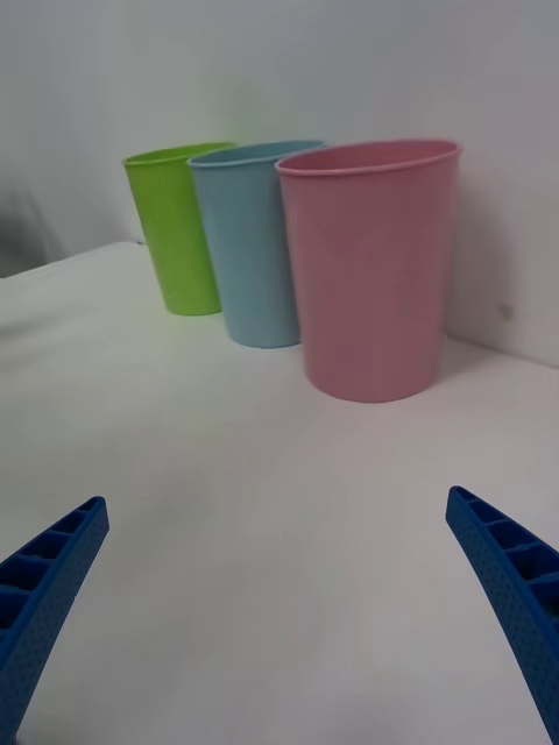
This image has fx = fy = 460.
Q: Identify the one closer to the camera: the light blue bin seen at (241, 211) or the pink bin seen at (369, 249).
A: Closer: the pink bin
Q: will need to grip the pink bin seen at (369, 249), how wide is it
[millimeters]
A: Around 143mm across.
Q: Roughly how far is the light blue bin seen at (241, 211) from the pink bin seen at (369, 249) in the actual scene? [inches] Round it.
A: About 7in apart.
